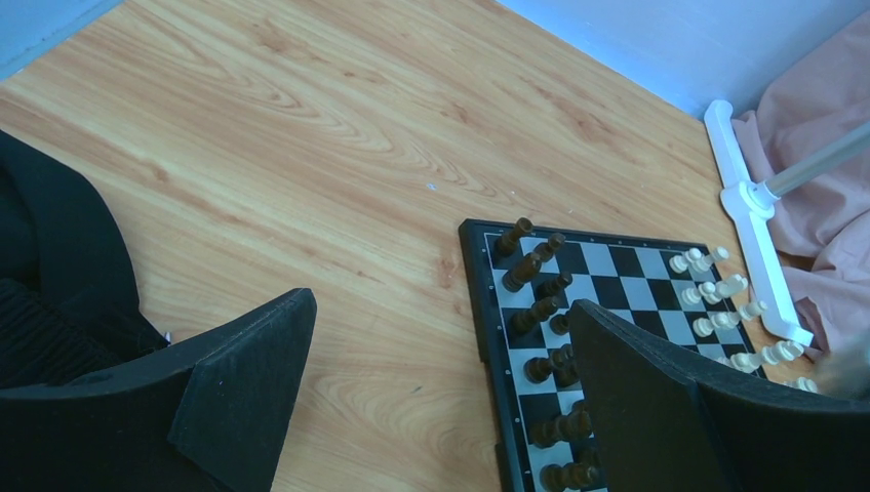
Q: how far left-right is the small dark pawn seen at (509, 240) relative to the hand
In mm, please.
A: right by 50
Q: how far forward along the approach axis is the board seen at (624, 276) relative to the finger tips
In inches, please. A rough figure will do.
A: 6
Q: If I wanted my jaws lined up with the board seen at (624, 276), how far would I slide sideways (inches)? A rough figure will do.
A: right by 6
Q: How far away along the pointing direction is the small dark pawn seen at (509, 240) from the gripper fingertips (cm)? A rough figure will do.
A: 15
